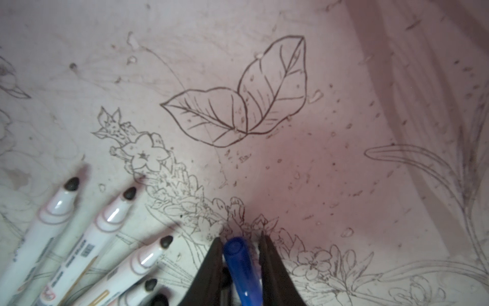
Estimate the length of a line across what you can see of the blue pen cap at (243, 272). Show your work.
True span ~ 1.2 cm
Opposite edges: (231, 277), (253, 269)
Apparent span = sqrt((253 - 231)**2 + (277 - 269)**2) = 23 px
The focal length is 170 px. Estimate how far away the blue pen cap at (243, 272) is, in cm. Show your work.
Depth = focal length * true span / apparent span = 170 * 1.2 / 23 = 8.9 cm
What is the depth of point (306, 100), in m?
0.076
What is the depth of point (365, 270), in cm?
10.0
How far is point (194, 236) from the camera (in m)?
0.097
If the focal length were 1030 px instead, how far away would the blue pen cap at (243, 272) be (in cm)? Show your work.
Depth = focal length * true span / apparent span = 1030 * 1.2 / 23 = 53.7 cm
